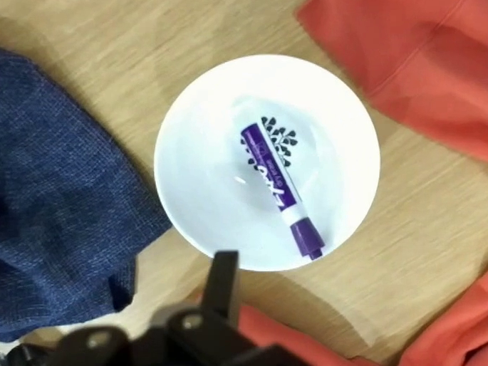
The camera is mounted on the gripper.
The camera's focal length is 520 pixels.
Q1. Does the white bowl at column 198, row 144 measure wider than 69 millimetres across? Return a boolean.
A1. True

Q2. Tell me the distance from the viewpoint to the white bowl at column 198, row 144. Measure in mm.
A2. 377

